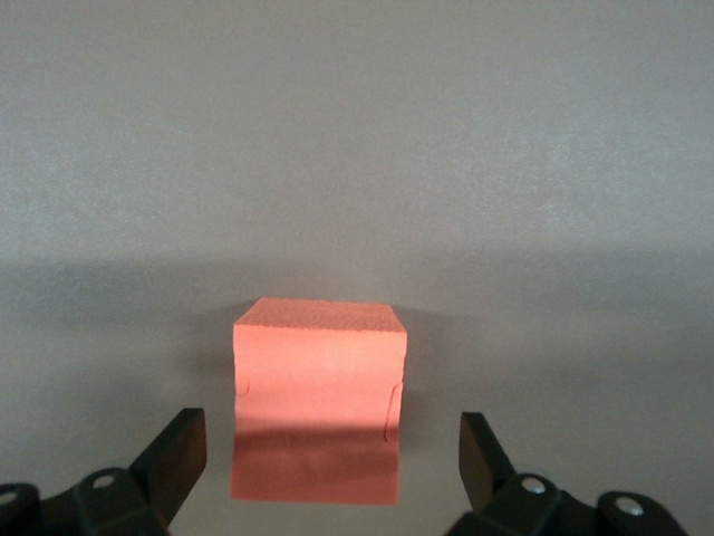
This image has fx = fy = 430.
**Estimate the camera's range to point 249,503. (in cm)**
Approximately 20.7 centimetres.

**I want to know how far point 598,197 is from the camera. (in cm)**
Approximately 19.8 centimetres.

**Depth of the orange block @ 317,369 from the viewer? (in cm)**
Approximately 14.0 centimetres.

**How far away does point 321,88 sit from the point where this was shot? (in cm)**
Approximately 18.9 centimetres.

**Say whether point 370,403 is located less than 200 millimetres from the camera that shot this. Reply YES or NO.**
YES.

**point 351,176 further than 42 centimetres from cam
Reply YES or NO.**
NO.

